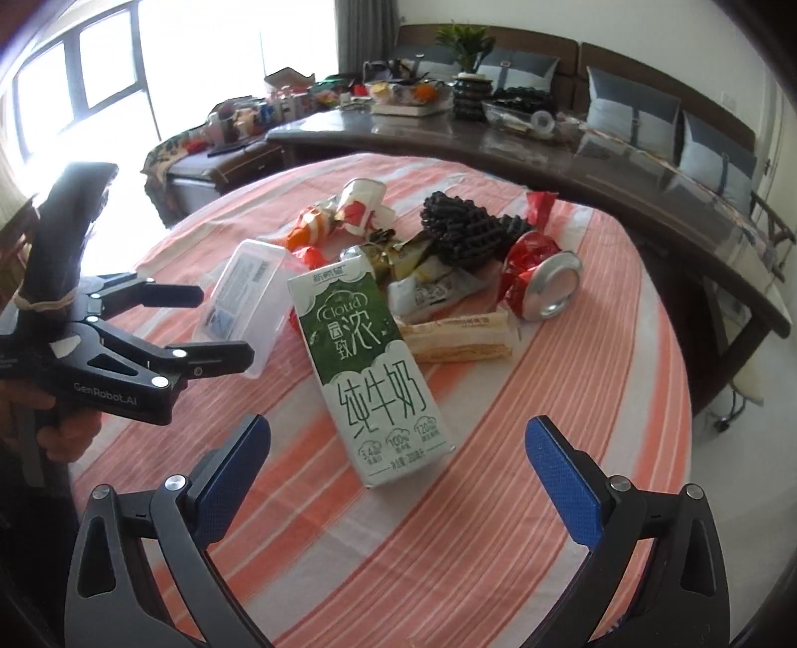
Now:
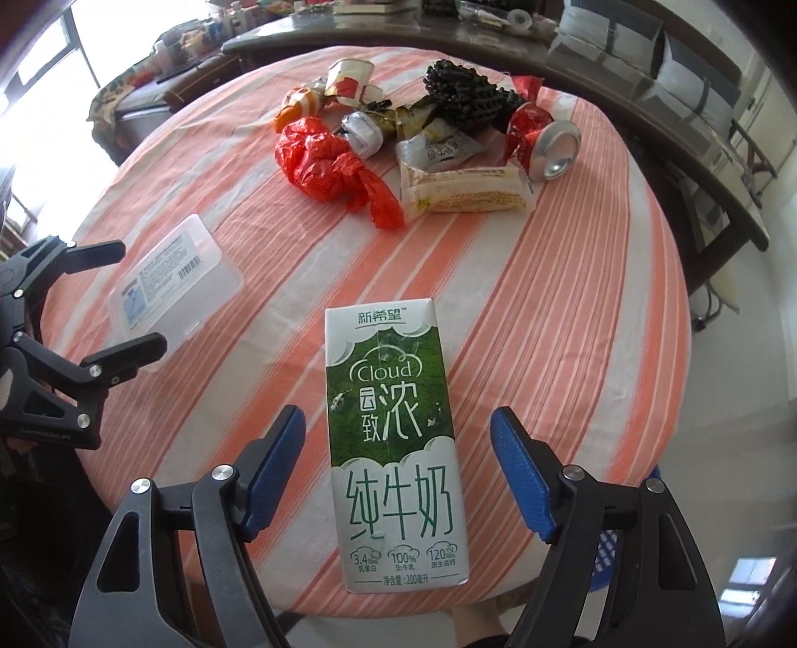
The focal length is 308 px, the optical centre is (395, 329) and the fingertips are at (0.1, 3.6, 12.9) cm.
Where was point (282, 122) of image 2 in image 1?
[293, 243]
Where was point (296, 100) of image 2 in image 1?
[305, 222]
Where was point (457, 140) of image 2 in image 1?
[452, 279]
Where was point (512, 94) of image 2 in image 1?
[515, 222]
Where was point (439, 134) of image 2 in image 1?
[430, 276]
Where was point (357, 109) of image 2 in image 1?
[360, 239]
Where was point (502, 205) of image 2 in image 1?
[487, 355]
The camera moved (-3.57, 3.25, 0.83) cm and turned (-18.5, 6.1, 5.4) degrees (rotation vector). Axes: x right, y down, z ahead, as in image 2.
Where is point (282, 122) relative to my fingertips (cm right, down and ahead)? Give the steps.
Same point in image 1: (293, 243)
Lens distortion: too large to triangulate
Depth ≈ 21.8 cm
Right of the camera ≈ -10.2 cm
Down from the camera ≈ -18.6 cm
Offset = (right, down, depth) − fingertips = (-10.2, -18.6, 21.8) − (0.1, 3.6, 12.9) = (-10.3, -22.2, 8.9) cm
Between the fingers? no
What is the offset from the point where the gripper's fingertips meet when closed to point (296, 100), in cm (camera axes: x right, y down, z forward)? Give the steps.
Same point in image 1: (305, 222)
Lens distortion: too large to triangulate
Depth ≈ 20.8 cm
Right of the camera ≈ -8.9 cm
Down from the camera ≈ -20.4 cm
Offset = (right, down, depth) − fingertips = (-8.9, -20.4, 20.8) − (0.1, 3.6, 12.9) = (-9.0, -24.0, 7.9) cm
Between the fingers? no
